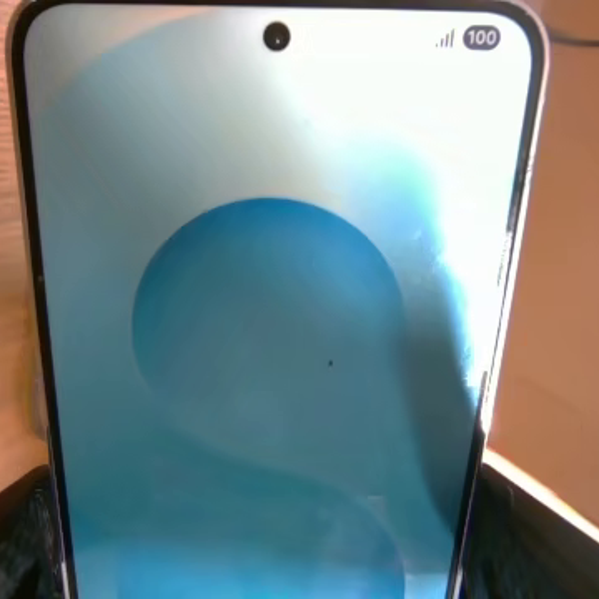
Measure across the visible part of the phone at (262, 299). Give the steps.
Physical size: about 7.1 cm
Edge pixels: (35, 299), (508, 299)
Apparent size = 508 - 35 = 473 px
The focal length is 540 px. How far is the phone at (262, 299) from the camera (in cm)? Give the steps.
Depth = focal length * physical size / apparent size = 540 * 7.1 / 473 = 8.1 cm
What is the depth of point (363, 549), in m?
0.095
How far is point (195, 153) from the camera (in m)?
0.075
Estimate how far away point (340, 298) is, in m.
0.081
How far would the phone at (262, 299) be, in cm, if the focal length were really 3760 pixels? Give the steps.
Depth = focal length * physical size / apparent size = 3760 * 7.1 / 473 = 56.4 cm
